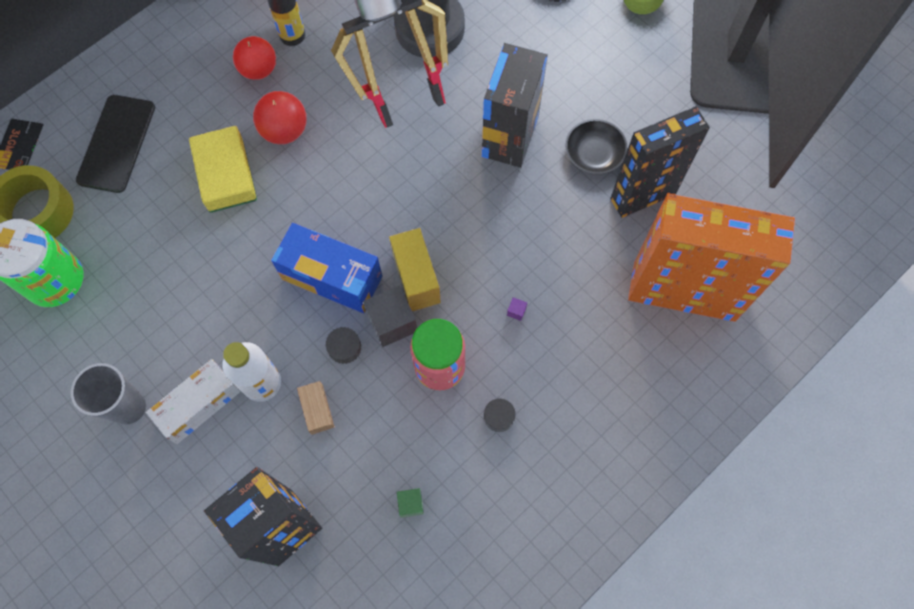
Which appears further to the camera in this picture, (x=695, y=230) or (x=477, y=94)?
(x=477, y=94)

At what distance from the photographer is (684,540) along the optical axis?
1797 mm

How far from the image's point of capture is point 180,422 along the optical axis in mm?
1126

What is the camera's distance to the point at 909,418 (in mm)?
1878

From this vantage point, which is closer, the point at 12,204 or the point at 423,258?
the point at 423,258

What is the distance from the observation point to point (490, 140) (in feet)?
4.097

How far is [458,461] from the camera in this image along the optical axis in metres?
1.151

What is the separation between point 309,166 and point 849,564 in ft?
4.470

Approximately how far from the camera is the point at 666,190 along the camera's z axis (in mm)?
1245

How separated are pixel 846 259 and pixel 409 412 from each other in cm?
66.6

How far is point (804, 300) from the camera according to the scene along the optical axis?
1222 millimetres

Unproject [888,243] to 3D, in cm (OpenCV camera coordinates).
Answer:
(62.7, -8.9, 125.0)

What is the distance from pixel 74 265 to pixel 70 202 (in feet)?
0.387

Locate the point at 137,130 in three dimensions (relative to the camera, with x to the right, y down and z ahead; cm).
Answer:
(-48.8, -26.6, 131.5)

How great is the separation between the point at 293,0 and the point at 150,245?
42.4cm

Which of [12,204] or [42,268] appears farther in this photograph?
[12,204]

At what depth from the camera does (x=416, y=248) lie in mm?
1183
